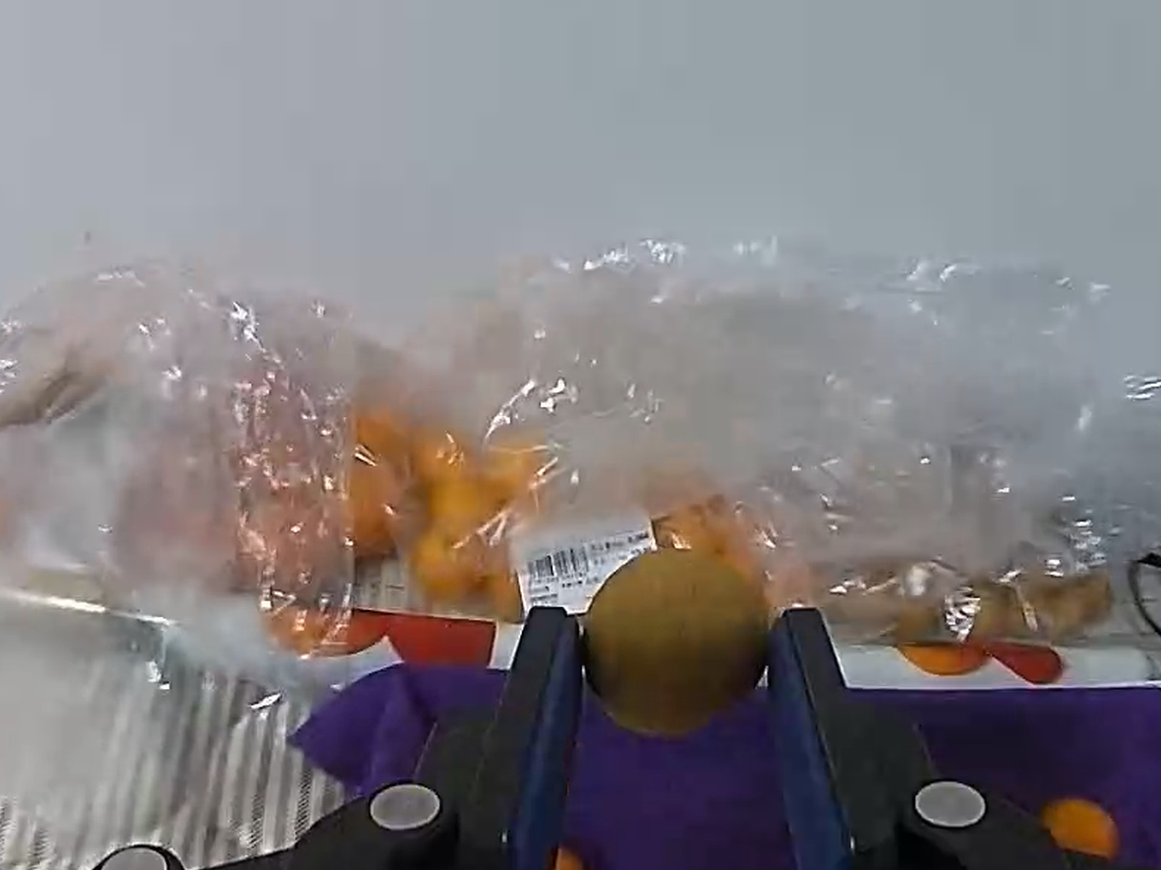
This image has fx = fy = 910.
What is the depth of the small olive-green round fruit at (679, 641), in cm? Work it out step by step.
True size ~ 2.4 cm
Opposite edges: (636, 558), (716, 710)
Size in pixels = sqrt((716 - 636)**2 + (710 - 558)**2) = 172 px
Depth = focal length * true size / size in pixels = 910 * 2.4 / 172 = 12.7 cm
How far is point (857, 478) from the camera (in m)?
0.384
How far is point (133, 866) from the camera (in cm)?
6.5
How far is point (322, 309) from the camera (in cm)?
35.7
